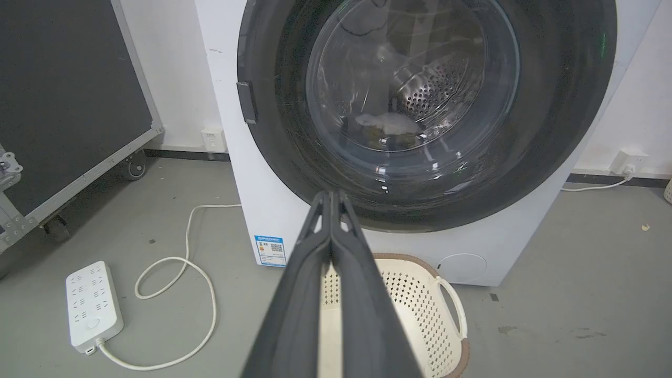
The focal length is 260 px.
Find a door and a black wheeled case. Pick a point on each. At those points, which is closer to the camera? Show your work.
Door: pixel (550, 131), depth ≈ 34.7 cm
Black wheeled case: pixel (62, 105), depth ≈ 69.1 cm
Compare the depths: 34.7 < 69.1
Closer to the camera: door
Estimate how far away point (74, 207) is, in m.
0.926
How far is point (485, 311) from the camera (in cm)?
60.4
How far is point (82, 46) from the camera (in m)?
0.724
